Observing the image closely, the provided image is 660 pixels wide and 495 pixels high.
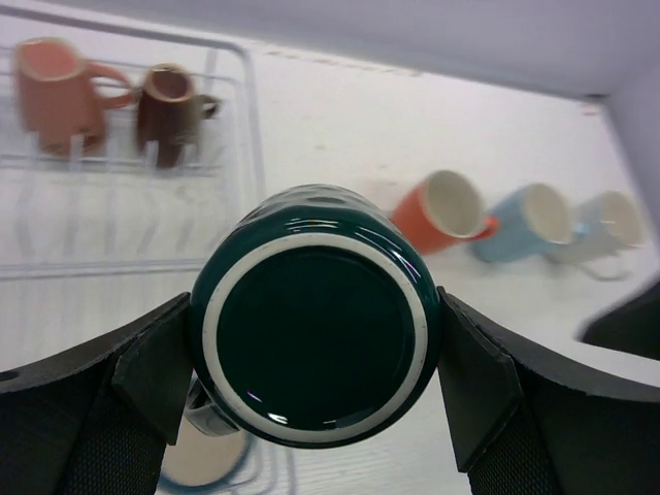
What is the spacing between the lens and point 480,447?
7.9 cm

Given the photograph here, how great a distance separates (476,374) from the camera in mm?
85

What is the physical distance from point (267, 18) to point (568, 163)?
54.7 cm

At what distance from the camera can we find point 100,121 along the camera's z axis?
1.190 feet

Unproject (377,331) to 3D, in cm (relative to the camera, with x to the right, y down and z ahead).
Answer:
(1.3, 2.5, 12.4)

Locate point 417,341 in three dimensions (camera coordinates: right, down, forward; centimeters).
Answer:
(2.5, 2.8, 12.4)

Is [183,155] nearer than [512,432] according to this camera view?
No

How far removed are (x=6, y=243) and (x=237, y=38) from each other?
36.5 cm

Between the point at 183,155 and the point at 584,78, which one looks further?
the point at 584,78

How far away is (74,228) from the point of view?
14.93 inches

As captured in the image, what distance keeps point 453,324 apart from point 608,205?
1.705 ft

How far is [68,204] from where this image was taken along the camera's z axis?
0.384m

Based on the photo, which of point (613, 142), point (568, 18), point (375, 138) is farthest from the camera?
point (613, 142)

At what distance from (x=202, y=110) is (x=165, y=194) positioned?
99 mm

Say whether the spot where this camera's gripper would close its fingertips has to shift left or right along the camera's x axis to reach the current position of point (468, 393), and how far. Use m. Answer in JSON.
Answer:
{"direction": "right", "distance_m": 0.037}

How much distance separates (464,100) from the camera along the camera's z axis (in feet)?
2.131

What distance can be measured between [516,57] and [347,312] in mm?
737

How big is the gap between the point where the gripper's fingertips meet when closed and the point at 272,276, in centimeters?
3.4

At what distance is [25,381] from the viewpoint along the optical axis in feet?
0.220

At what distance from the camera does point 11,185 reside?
37.2 cm

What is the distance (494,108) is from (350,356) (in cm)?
66.2

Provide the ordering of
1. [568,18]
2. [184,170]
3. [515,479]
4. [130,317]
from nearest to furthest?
[515,479], [130,317], [184,170], [568,18]

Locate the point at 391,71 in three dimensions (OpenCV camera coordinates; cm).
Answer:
(8.4, -27.3, 61.0)

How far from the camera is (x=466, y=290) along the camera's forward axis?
20.47 inches

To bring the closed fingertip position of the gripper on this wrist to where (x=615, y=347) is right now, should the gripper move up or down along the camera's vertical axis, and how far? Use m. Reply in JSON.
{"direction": "down", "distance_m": 0.032}

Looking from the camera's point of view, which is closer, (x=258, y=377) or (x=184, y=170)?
(x=258, y=377)

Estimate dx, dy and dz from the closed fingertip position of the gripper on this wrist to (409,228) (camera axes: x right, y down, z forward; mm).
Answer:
(90, -49, 299)
